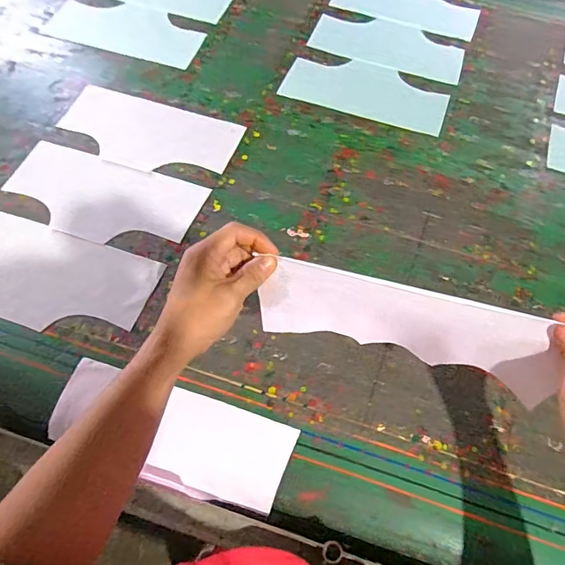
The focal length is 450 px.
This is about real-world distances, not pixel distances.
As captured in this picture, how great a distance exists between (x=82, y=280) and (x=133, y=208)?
13.8 centimetres

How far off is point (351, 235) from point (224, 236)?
37.0 centimetres

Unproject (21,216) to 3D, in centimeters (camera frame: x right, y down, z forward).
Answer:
(-40.6, -10.1, 76.5)

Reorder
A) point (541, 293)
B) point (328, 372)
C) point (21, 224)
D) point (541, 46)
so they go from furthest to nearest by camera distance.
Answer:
point (541, 46), point (21, 224), point (541, 293), point (328, 372)

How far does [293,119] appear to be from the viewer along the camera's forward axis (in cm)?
85.2

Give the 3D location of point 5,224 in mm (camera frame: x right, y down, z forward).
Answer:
(-417, -85, 740)

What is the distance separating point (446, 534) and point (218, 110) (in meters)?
0.774

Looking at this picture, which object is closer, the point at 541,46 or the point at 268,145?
the point at 268,145

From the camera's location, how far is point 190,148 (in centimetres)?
81.6

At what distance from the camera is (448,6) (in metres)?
1.015

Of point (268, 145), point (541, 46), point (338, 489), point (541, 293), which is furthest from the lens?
point (541, 46)

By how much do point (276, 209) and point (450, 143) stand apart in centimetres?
33.8

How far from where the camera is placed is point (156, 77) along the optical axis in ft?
3.040

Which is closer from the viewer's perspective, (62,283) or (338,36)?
(62,283)

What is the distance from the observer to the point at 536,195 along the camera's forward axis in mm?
744

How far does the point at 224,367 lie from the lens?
624mm

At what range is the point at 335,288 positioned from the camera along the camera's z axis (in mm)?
434

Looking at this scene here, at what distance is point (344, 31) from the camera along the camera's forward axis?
978 millimetres

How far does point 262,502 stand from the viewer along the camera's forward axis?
56.9cm

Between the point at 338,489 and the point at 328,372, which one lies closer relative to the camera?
the point at 338,489

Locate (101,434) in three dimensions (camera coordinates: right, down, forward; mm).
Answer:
(-145, 125, 372)

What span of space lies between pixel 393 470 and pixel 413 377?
0.126m

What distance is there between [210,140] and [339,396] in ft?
1.636
